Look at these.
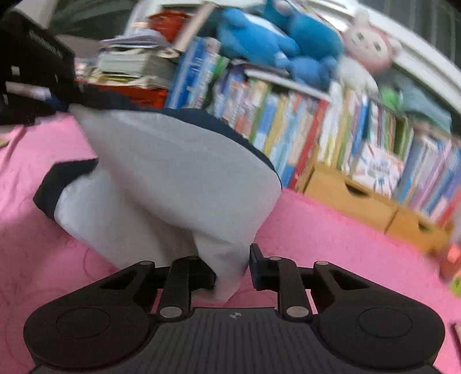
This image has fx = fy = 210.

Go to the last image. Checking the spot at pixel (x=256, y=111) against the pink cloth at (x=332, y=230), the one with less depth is the pink cloth at (x=332, y=230).
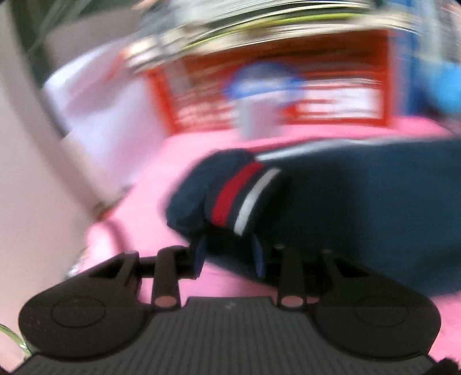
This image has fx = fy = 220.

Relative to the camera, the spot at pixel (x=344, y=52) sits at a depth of 7.4 inches.
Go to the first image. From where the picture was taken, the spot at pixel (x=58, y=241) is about 6.2 inches away.
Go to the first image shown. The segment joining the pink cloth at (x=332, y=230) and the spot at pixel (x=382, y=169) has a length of 7.9 inches.
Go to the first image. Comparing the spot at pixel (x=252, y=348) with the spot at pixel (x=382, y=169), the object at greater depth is the spot at pixel (x=382, y=169).
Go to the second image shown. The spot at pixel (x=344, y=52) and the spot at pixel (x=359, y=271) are 9.4 inches apart.
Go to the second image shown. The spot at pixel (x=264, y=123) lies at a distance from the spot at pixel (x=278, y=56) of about 3.5 inches.
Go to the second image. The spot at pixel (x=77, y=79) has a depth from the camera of 7.6 inches.
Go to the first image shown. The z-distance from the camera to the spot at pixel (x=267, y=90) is 17.4 inches.
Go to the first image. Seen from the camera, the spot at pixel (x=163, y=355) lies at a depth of 1.5 inches.
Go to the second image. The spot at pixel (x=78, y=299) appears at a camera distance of 2.0 inches.
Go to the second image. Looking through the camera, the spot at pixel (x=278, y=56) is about 8.9 inches away.
